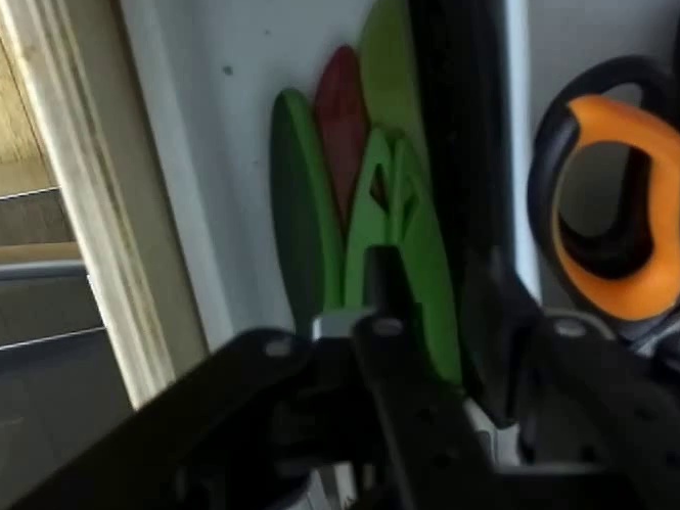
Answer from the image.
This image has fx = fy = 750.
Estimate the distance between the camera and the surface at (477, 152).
~8.6 inches

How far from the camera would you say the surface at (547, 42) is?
~9.1 inches

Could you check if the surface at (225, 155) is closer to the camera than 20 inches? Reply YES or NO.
YES

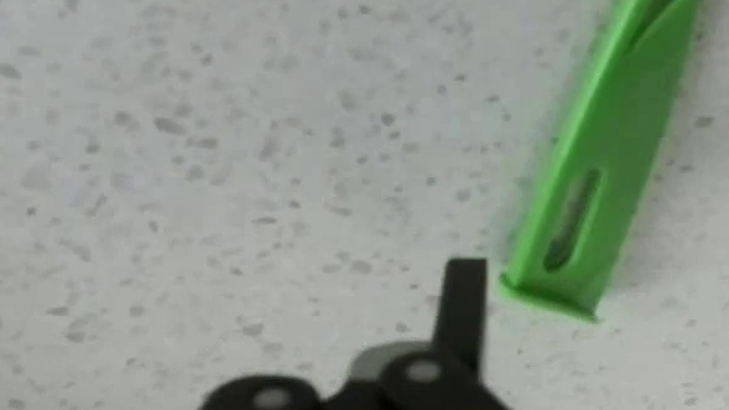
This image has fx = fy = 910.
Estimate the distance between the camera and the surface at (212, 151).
~5.9 inches

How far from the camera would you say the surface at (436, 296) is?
~7.4 inches

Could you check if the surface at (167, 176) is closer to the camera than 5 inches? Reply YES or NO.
NO

